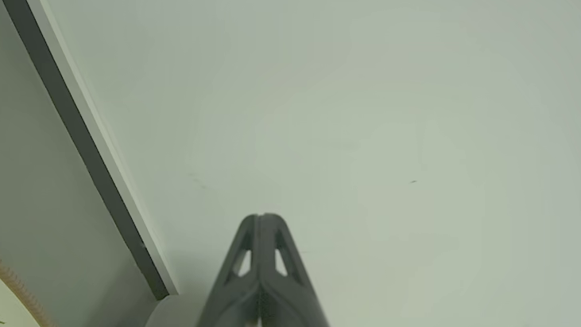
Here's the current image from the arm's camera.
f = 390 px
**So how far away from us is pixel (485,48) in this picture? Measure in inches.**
About 22.2 in

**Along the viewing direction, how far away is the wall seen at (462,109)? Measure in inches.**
About 23.6 in

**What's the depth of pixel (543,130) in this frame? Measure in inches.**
About 23.2 in

